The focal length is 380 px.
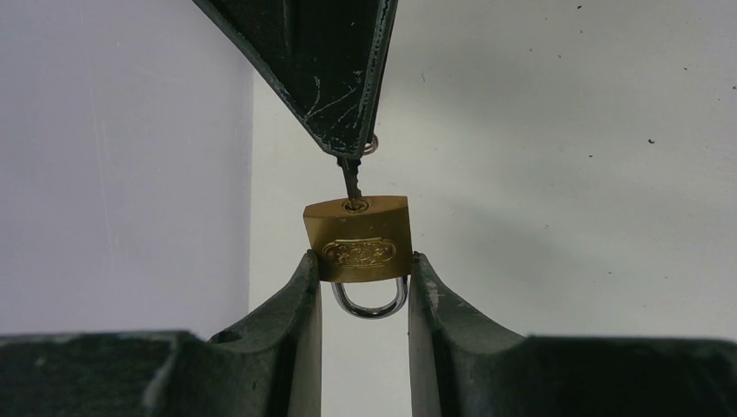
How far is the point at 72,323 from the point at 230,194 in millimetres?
342

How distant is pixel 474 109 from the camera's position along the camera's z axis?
34.8cm

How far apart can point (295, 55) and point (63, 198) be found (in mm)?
660

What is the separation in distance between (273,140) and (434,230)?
365mm

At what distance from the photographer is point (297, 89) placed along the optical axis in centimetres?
10.3

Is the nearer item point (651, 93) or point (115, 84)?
point (651, 93)

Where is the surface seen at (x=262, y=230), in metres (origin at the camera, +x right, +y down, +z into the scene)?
(-0.218, 0.040, 0.729)

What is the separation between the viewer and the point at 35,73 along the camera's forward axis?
50.5cm

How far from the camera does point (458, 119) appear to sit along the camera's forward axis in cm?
36.3

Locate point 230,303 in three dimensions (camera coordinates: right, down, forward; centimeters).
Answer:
(-31.7, 20.7, 82.6)

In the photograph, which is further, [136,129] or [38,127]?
[136,129]

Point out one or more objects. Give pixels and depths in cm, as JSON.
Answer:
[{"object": "brass padlock", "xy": [358, 239], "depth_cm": 13.1}, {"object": "key", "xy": [350, 182], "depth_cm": 12.7}]

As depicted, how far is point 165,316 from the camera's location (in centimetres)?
74.0

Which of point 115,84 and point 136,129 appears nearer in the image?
point 115,84

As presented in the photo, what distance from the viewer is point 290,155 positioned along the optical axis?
607 mm

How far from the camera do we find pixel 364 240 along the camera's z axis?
131mm

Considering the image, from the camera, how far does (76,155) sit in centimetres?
56.3

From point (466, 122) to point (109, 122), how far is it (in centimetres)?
54.6
